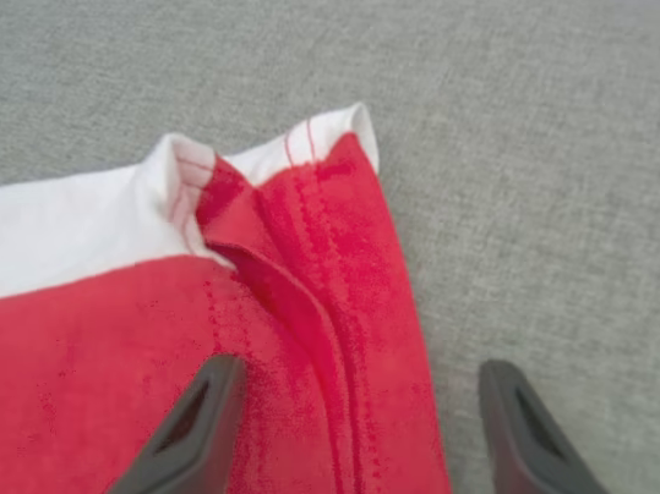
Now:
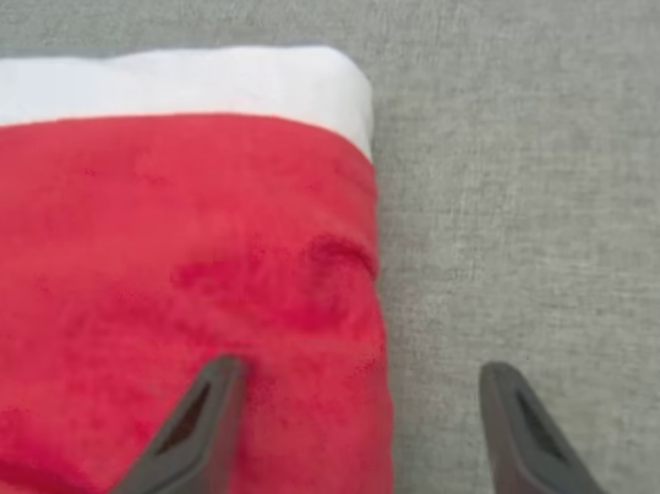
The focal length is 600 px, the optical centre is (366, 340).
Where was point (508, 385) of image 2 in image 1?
on the gripper
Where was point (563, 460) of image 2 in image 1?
on the gripper
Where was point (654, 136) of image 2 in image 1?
out of view
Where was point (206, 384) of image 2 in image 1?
on the gripper
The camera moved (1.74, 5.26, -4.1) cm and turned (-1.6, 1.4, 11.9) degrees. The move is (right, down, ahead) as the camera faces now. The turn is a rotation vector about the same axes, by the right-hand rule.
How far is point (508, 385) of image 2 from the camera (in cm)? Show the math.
In image 1: it moves with the camera, so can't triangulate
Depth by eye ≈ 9.7 cm
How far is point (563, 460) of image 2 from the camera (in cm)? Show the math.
In image 1: it moves with the camera, so can't triangulate
Depth by eye ≈ 8.2 cm
